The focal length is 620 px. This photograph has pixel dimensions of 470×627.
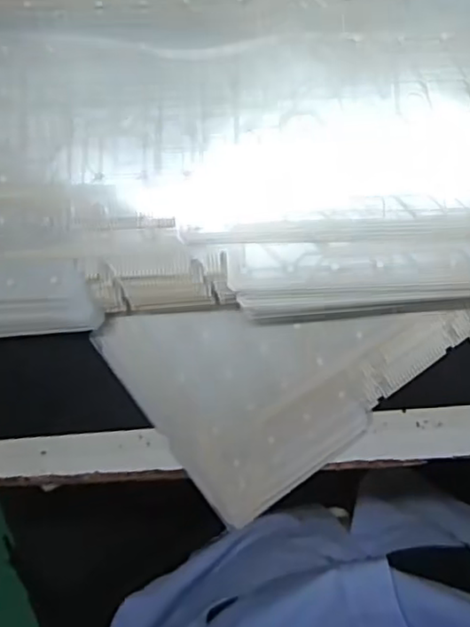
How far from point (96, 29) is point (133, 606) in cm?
39.3

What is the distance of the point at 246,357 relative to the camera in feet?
0.935

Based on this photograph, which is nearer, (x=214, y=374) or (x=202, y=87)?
(x=202, y=87)

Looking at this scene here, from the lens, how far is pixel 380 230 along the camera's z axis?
9.77 inches

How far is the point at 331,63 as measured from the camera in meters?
0.246

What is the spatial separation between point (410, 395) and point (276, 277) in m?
0.086

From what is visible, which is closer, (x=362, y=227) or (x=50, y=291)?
(x=362, y=227)

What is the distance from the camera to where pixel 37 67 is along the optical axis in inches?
10.70

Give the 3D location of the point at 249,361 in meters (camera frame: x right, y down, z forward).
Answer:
(0.008, 0.019, 0.285)

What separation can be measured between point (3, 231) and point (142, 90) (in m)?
0.083

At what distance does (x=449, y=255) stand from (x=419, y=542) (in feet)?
0.909

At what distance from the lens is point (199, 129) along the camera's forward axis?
0.261 m

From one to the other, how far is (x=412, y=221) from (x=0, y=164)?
0.178 metres

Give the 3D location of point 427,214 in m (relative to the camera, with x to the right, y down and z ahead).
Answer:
(0.081, -0.042, 0.245)

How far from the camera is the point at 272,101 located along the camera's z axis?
0.830 ft

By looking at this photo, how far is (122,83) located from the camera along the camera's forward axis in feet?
0.875

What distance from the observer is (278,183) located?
0.830ft

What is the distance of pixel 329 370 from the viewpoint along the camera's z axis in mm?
282

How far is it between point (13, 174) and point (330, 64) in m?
0.143

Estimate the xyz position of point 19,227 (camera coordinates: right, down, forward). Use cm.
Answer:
(-8.9, -3.9, 27.6)

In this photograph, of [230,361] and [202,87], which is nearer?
[202,87]
